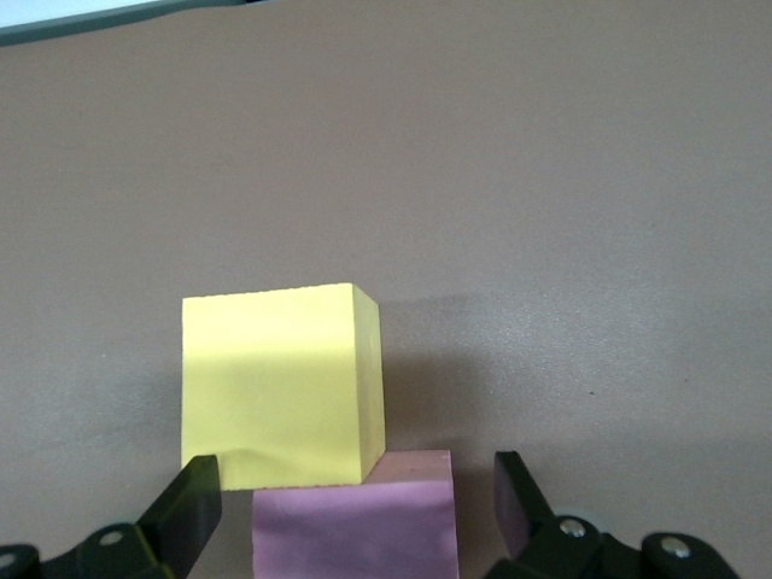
Measured sideways from the fingers, the position of the yellow cube is 1 inch to the left.
Relative to the gripper, the deep pink block is on the right.
